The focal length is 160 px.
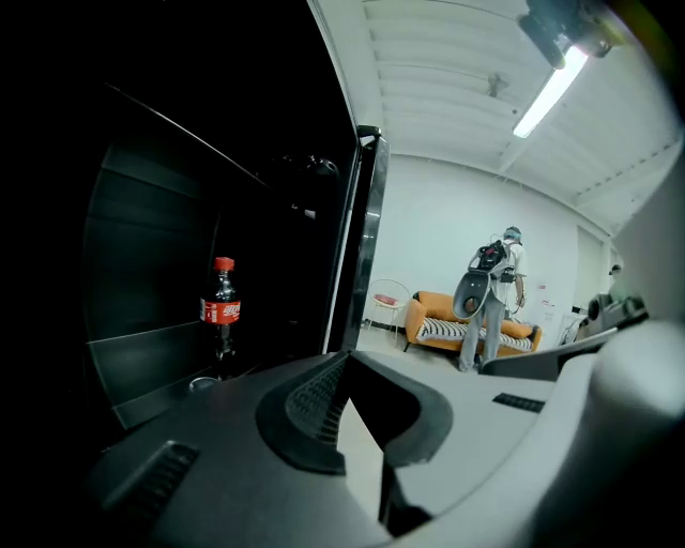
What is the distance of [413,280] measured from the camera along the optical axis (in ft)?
6.99

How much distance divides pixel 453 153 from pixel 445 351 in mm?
2893

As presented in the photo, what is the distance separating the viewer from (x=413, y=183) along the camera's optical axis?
2.12 m

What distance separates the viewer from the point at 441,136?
1.67 metres

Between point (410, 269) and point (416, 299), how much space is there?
421mm

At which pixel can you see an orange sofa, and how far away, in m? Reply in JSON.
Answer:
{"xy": [448, 316], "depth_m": 1.747}

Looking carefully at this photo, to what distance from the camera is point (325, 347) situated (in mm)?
287

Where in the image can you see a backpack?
(491, 258)

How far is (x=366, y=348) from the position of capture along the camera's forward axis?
1.61 metres

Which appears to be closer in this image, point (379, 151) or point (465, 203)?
point (379, 151)

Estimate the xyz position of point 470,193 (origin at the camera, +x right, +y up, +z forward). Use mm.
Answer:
(1880, 1210, 1897)

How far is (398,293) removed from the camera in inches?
85.87

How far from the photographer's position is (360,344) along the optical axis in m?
1.69

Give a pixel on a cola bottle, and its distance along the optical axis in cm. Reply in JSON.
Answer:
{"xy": [222, 311], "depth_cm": 19.8}

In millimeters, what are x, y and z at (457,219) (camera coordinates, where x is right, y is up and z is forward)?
(1615, 775, 1965)

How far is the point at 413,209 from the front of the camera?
212.6 centimetres

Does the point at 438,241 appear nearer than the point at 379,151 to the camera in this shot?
No

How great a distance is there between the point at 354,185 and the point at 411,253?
208.7cm

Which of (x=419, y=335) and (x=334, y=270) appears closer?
(x=334, y=270)

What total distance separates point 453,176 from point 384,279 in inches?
76.07
